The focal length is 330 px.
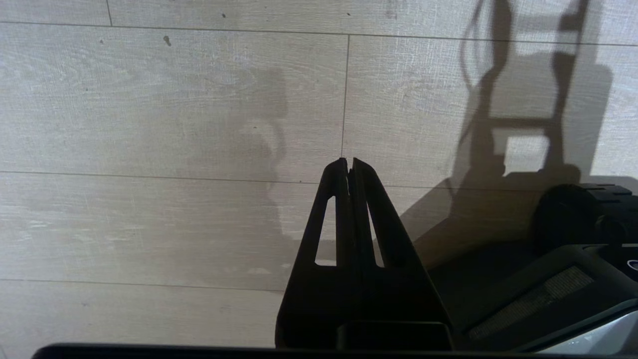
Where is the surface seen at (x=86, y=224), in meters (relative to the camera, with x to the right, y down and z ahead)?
(-0.364, 0.066, 0.500)

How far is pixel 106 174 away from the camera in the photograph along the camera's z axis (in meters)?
0.47

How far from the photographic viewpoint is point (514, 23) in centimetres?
38.1

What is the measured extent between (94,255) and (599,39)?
0.77 metres

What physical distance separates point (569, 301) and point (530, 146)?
24.2 cm

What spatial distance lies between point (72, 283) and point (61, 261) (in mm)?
47

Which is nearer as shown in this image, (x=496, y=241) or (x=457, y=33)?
(x=457, y=33)

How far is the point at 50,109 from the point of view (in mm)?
431

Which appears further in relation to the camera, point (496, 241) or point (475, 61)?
point (496, 241)

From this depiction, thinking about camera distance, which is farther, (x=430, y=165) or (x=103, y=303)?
(x=103, y=303)

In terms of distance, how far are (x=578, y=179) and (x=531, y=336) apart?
0.983 ft

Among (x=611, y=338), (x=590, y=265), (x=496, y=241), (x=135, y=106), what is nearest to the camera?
(x=611, y=338)

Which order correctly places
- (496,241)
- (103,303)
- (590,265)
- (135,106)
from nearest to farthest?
1. (590,265)
2. (135,106)
3. (496,241)
4. (103,303)

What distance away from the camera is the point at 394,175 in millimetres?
458

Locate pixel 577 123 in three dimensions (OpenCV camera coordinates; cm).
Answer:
(33.7, -7.7, 42.6)

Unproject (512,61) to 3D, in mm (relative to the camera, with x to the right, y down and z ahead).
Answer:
(234, -148, 397)

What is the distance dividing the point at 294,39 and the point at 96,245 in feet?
1.46

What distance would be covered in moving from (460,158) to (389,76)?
5.98 inches

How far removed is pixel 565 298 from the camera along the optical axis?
268 millimetres

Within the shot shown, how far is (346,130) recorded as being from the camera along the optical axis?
1.426 feet

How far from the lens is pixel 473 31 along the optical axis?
385 millimetres

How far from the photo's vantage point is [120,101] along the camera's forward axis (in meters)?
0.42

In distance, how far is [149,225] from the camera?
1.632 feet
